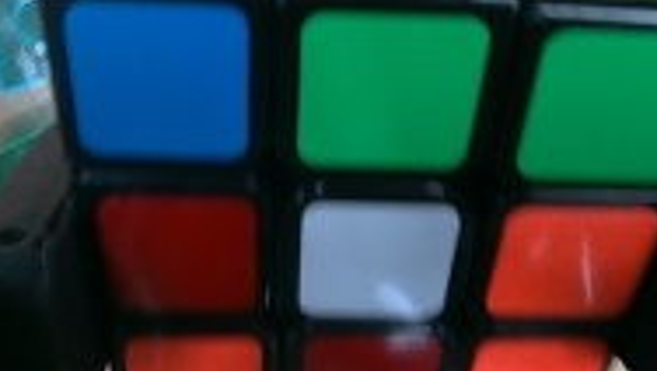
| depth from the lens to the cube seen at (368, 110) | 0.069m. |
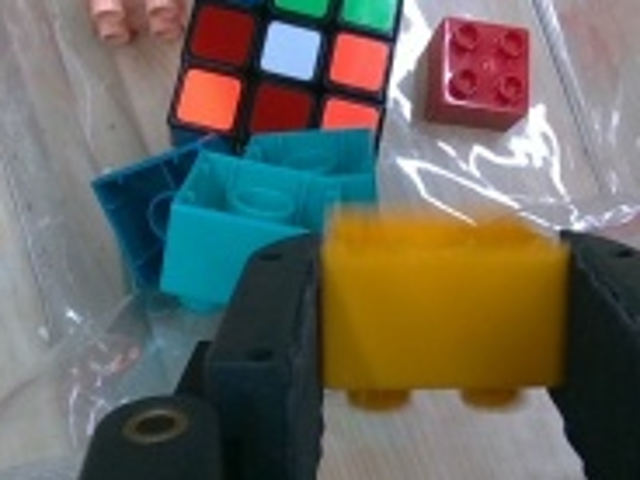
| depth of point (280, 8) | 0.206m. |
